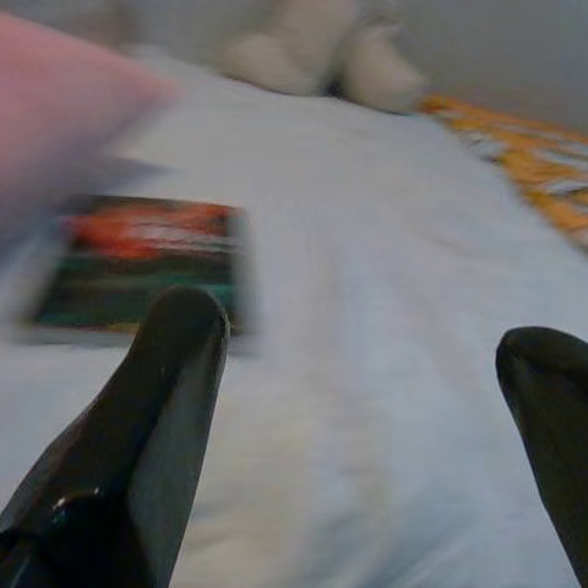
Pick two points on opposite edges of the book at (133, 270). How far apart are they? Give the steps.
True span: about 12.7 cm
Opposite edges: (53, 267), (241, 275)
Span in pixels = sqrt((241 - 53)^2 + (275 - 267)^2) = 188 px
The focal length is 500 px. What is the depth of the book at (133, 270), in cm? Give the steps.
Depth = focal length * true span / span in pixels = 500 * 12.7 / 188 = 33.8 cm
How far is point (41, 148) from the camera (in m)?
0.328
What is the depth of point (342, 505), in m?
0.260
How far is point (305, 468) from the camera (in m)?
0.266
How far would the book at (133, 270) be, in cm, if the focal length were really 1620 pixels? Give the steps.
Depth = focal length * true span / span in pixels = 1620 * 12.7 / 188 = 109.4 cm
